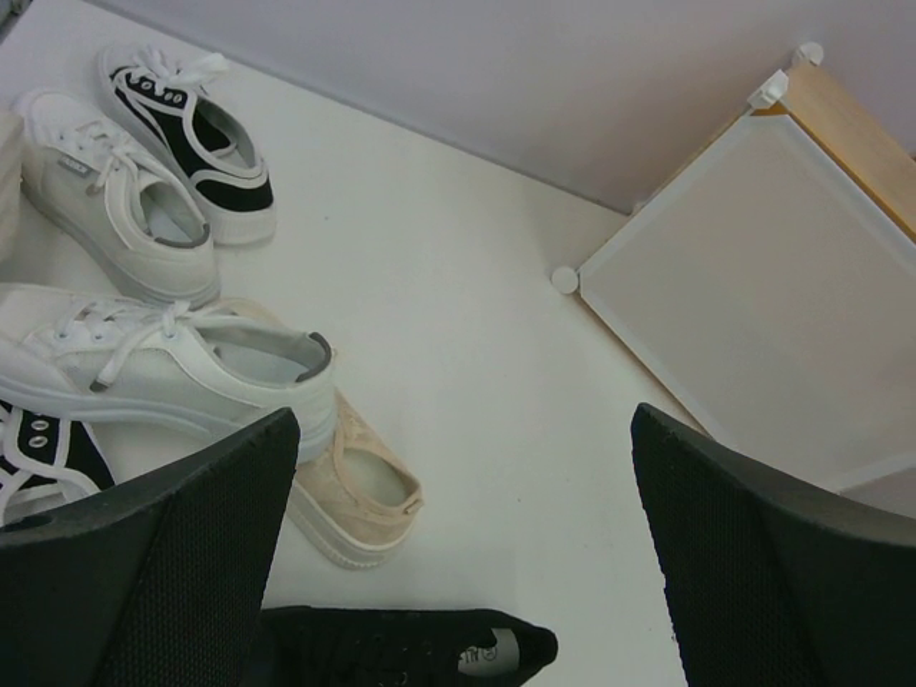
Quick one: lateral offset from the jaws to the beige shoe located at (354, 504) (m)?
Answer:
Roughly 0.078 metres to the left.
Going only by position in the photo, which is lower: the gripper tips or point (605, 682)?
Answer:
In the photo, point (605, 682) appears lower than the gripper tips.
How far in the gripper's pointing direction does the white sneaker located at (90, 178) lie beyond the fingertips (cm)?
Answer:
Around 30.0 centimetres forward.
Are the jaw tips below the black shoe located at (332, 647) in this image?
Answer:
No.
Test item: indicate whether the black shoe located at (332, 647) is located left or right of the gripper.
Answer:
Left, that's it.
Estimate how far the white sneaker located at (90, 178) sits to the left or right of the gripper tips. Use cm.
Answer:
29.3 centimetres to the left to line up with the white sneaker located at (90, 178).
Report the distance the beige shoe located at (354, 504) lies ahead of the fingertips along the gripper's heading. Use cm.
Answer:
8.6 centimetres from the fingertips.
